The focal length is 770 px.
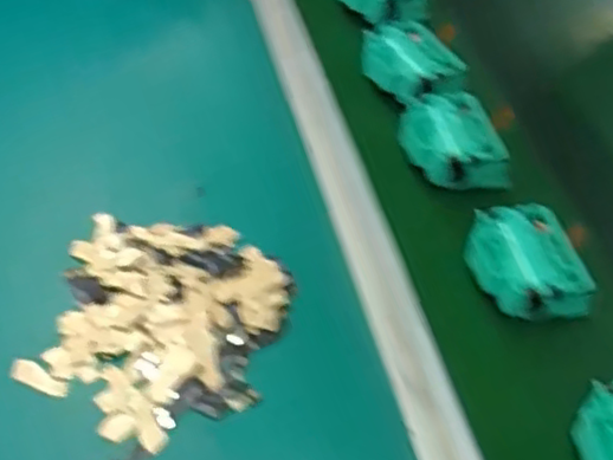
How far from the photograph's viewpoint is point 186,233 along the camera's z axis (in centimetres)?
53.8

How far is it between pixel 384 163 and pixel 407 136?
0.09 meters

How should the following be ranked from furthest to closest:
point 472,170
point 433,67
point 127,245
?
point 433,67 > point 472,170 > point 127,245

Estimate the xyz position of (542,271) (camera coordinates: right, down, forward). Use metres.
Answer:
(0.159, 0.028, 0.530)

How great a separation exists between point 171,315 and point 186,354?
0.03 m

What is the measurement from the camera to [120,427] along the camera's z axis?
44.9 centimetres

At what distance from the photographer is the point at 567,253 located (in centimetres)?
54.7

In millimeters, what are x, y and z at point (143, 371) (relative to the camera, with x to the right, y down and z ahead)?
(-100, 87, 465)

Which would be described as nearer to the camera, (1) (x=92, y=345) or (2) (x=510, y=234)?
(1) (x=92, y=345)

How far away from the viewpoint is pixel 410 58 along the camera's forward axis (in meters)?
0.67

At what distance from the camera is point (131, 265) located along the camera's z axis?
1.692ft

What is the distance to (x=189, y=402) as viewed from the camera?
0.46 meters

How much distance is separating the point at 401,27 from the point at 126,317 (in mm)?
377

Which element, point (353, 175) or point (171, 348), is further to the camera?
point (353, 175)

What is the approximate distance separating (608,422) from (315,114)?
374 millimetres

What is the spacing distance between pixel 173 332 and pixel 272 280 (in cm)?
7.9

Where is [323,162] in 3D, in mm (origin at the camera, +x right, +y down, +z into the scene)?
(14, -58, 664)

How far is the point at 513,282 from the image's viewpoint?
20.65 inches

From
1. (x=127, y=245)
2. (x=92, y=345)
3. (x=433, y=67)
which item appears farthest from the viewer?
(x=433, y=67)

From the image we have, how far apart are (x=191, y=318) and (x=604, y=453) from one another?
0.26 m

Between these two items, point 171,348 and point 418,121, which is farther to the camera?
point 418,121

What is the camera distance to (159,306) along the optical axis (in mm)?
483

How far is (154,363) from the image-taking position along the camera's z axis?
1.534 ft
